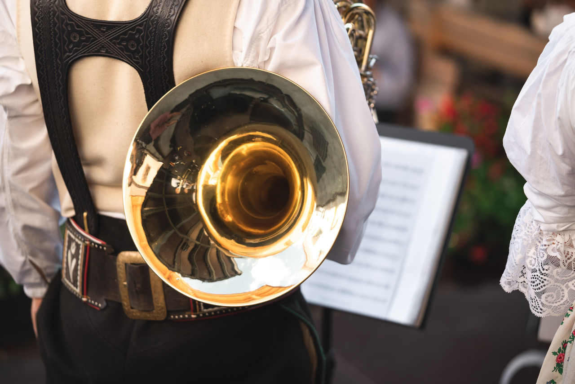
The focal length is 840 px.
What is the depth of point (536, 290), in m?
1.049
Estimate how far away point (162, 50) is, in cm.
103.2
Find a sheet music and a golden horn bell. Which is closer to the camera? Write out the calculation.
Sheet music: at (396, 237), depth ≈ 136.0 cm
Golden horn bell: at (235, 186), depth ≈ 108.4 cm
Depths: 108.4 < 136.0
Closer: golden horn bell
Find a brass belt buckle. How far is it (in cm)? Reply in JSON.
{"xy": [153, 282], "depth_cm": 111.0}
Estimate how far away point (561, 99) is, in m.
0.948
